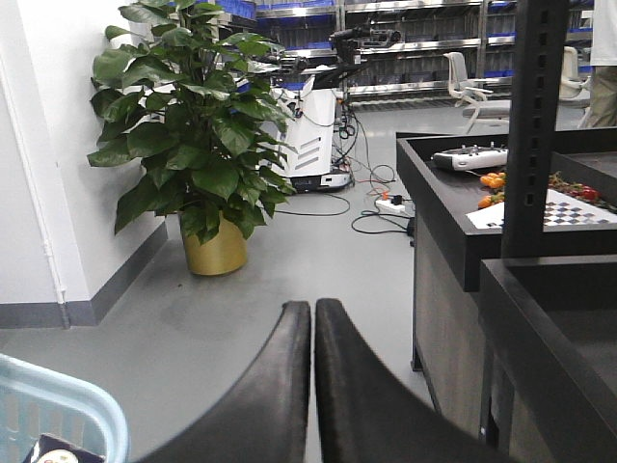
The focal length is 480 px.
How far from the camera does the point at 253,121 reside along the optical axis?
6.617 feet

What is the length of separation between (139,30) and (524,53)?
225.8 centimetres

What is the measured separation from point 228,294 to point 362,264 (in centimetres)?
66.7

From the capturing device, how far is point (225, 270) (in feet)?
7.472

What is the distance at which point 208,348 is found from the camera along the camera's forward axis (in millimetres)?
1747

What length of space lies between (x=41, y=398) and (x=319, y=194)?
10.302 ft

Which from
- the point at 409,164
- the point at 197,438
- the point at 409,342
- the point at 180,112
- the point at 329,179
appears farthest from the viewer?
the point at 329,179

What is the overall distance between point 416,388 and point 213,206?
1.104 m

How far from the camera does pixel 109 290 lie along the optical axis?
6.825 ft

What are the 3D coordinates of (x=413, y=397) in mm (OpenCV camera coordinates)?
(17, 28, 75)

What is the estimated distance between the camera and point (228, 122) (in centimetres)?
187.1

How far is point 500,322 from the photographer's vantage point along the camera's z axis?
23.50 inches

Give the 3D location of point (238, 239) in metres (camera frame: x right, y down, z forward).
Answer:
(-0.324, 0.109, 2.279)

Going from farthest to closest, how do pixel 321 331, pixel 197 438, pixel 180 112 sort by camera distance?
pixel 180 112 → pixel 321 331 → pixel 197 438

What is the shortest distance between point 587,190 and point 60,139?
1679 millimetres

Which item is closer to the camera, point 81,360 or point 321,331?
point 321,331

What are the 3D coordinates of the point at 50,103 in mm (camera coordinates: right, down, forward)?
(-907, -403, 1707)

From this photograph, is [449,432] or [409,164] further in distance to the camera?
[409,164]

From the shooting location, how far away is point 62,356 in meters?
1.766

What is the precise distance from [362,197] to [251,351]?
6.027 feet

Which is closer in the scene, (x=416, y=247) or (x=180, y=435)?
(x=180, y=435)

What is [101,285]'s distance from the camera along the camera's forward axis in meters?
2.026

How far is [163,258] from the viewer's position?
8.363 feet
